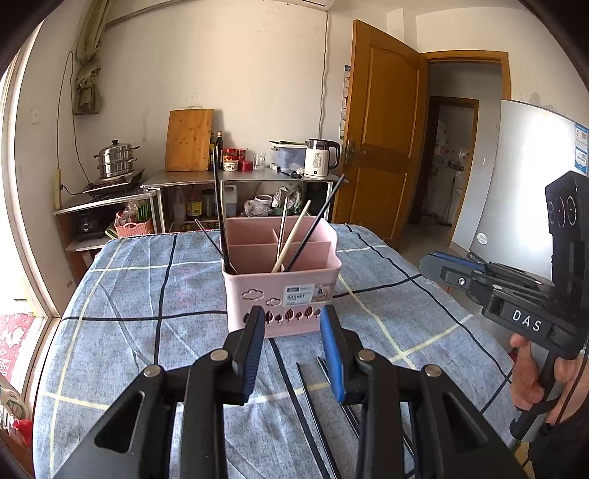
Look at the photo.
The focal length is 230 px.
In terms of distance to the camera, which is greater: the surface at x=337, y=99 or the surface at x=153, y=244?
The surface at x=337, y=99
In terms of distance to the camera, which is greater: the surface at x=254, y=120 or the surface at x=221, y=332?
The surface at x=254, y=120
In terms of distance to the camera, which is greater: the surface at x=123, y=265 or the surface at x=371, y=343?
The surface at x=123, y=265
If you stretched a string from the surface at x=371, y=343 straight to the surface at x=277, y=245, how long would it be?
194 mm
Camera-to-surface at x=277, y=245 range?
288 mm
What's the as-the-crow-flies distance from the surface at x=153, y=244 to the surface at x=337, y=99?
1710 mm
